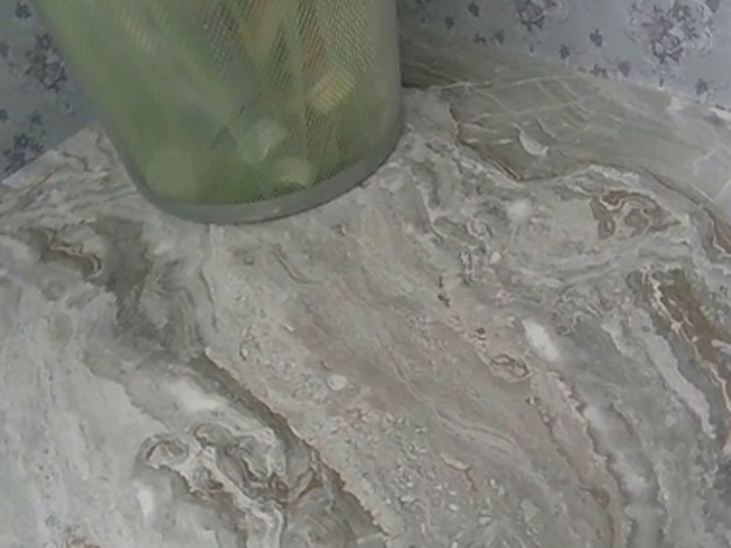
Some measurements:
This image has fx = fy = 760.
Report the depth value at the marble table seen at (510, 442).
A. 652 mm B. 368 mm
B

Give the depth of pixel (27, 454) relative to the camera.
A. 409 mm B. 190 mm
A

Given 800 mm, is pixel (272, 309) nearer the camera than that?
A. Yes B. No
A

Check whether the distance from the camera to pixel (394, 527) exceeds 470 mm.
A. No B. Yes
A

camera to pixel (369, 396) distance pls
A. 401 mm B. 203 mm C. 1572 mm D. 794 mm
A

